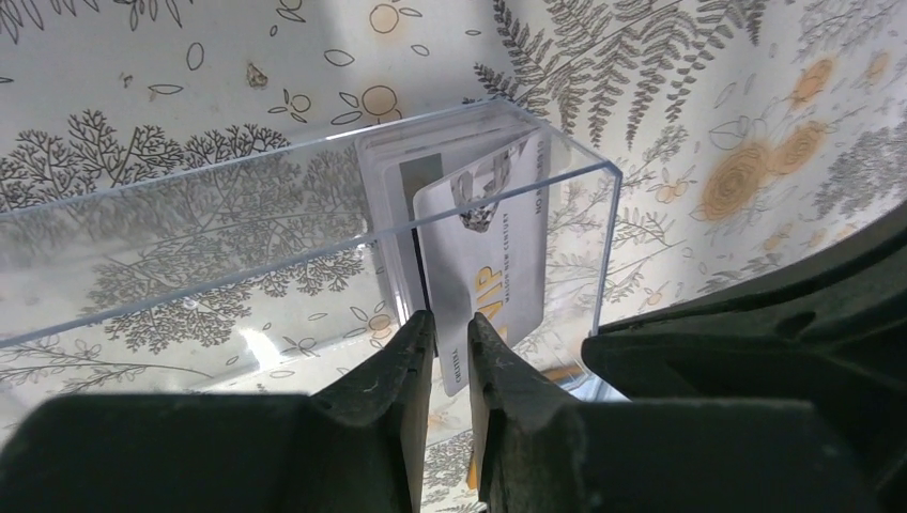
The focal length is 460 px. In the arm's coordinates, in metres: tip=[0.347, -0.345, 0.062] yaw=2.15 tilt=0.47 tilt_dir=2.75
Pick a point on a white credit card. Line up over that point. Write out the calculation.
White credit card: pixel (482, 245)
Where the gripper would land: (445, 312)
Gap right in the image ≈ 0.015 m
Gap up in the image ≈ 0.020 m
Image right, in the arm's axes = (cos(yaw), sin(yaw)) = (cos(2.15), sin(2.15)) = (-0.547, 0.837)
Image up, in the arm's axes = (-sin(yaw), cos(yaw)) = (-0.837, -0.547)
Move = gap right × image right + gap up × image up = 0.015 × (-0.547, 0.837) + 0.020 × (-0.837, -0.547) = (-0.025, 0.002) m
Goal = tip + move = (0.347, -0.345) + (-0.025, 0.002) = (0.322, -0.343) m
Distance to move = √((-0.025)² + 0.002²) = 0.025 m
Lined up before moving (within 0.02 m)? 0.025 ≥ 0.02, so no
